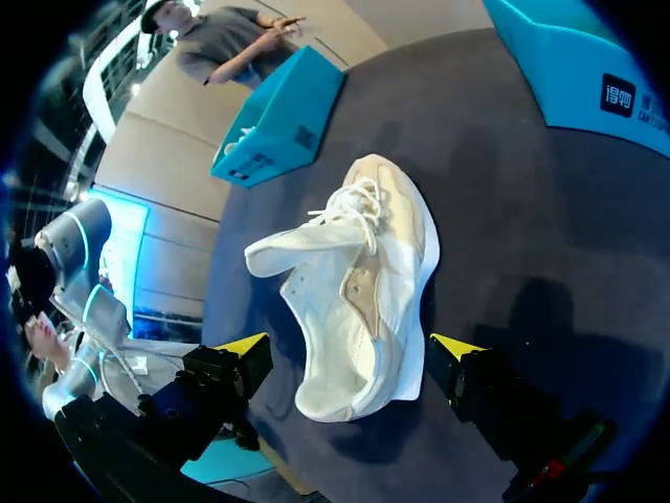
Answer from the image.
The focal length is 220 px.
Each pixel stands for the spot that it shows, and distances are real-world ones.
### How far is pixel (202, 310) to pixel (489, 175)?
My estimate is 2213 millimetres.

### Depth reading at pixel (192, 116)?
Somewhere near 1251 millimetres.

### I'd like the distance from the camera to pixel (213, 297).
About 691 millimetres from the camera.

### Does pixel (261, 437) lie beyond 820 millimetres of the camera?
No.

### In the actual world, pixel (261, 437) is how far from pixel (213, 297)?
Roughly 521 millimetres.

